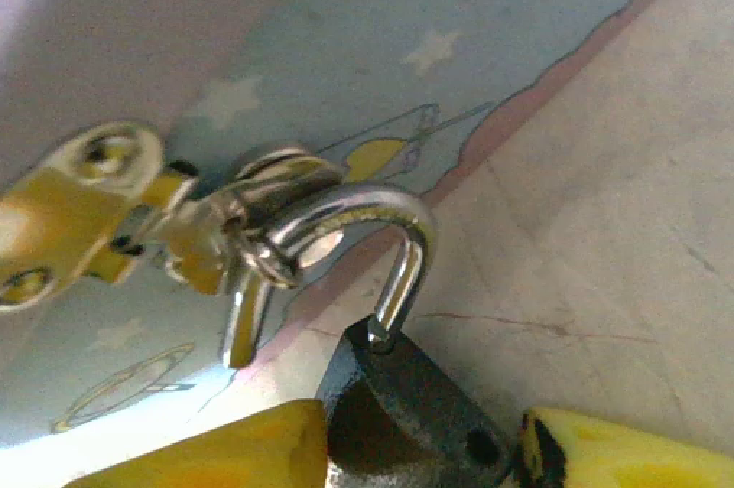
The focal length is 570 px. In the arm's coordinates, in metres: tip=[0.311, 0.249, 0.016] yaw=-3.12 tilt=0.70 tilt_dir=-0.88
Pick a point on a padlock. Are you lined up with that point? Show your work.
Padlock: at (396, 402)
Spot straight below the gripper: (427, 429)
Offset right in the picture ≈ 0.002 m
Offset up in the picture ≈ 0.007 m
Picture right, in the arm's axes = (cos(yaw), sin(yaw)) = (cos(-3.12), sin(-3.12)) = (-1.000, -0.022)
Picture up, in the arm's axes = (-sin(yaw), cos(yaw)) = (0.022, -1.000)
Move = offset right × picture right + offset up × picture up = 0.002 × (-1.000, -0.022) + 0.007 × (0.022, -1.000) = (-0.002, -0.007) m
New position = tip + move = (0.311, 0.249) + (-0.002, -0.007) = (0.309, 0.242) m
Length of the move = √((-0.002)² + (-0.007)²) = 0.007 m
Lined up (within 0.02 m)? 0.007 < 0.02, so yes
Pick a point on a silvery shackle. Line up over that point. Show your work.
Silvery shackle: at (382, 215)
Spot straight below the gripper: (427, 429)
Offset right in the picture ≈ 0.008 m (as if seen from straight overhead; perspective puts the point's pixel left of the landing spot)
Offset up in the picture ≈ 0.033 m
Picture right, in the arm's axes = (cos(yaw), sin(yaw)) = (cos(-3.12), sin(-3.12)) = (-1.000, -0.022)
Picture up, in the arm's axes = (-sin(yaw), cos(yaw)) = (0.022, -1.000)
Move = offset right × picture right + offset up × picture up = 0.008 × (-1.000, -0.022) + 0.033 × (0.022, -1.000) = (-0.007, -0.033) m
New position = tip + move = (0.311, 0.249) + (-0.007, -0.033) = (0.304, 0.216) m
Length of the move = √((-0.007)² + (-0.033)²) = 0.034 m
Already lined up (within 0.02 m)? 0.034 ≥ 0.02, so no
